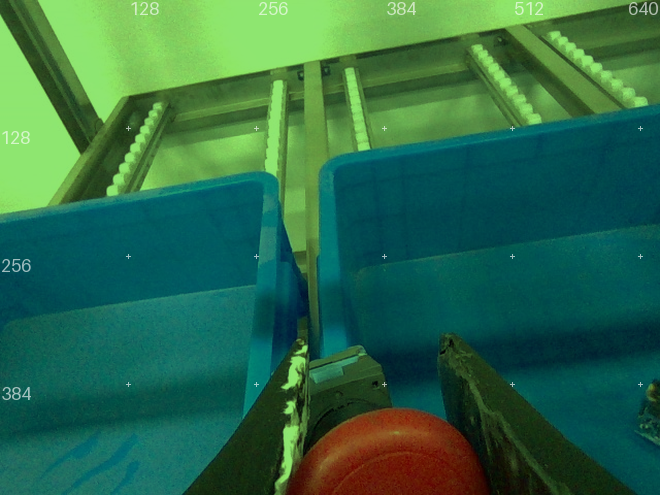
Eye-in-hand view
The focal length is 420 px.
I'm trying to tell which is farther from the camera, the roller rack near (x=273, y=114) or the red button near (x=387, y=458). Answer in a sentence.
Of the pair the roller rack near (x=273, y=114) and the red button near (x=387, y=458), the one farther out is the roller rack.
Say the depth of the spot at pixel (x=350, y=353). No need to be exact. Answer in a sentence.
The estimated depth of the spot at pixel (x=350, y=353) from the camera is 4 inches.
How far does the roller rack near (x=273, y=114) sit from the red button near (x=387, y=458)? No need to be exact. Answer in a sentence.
Measured in 3D, the distance from the red button near (x=387, y=458) to the roller rack near (x=273, y=114) is 34 inches.
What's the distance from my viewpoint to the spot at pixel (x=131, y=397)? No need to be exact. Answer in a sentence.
Relative to the camera, the spot at pixel (x=131, y=397) sits at a depth of 17 inches.
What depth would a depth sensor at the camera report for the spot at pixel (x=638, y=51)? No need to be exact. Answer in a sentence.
The depth of the spot at pixel (x=638, y=51) is 37 inches.
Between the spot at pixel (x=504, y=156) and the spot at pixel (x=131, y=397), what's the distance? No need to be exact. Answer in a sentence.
The real-world distance between the spot at pixel (x=504, y=156) and the spot at pixel (x=131, y=397) is approximately 18 inches.
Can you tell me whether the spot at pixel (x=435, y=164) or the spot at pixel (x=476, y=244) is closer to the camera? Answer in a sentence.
Between the spot at pixel (x=476, y=244) and the spot at pixel (x=435, y=164), the nearer to the camera turns out to be the spot at pixel (x=435, y=164).
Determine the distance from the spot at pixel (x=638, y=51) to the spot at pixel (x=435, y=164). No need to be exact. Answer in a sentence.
The estimated distance from the spot at pixel (x=435, y=164) to the spot at pixel (x=638, y=51) is 35 inches.
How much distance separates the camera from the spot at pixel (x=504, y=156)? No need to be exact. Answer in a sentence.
The spot at pixel (x=504, y=156) is at a depth of 16 inches.
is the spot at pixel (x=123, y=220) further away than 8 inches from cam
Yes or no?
Yes
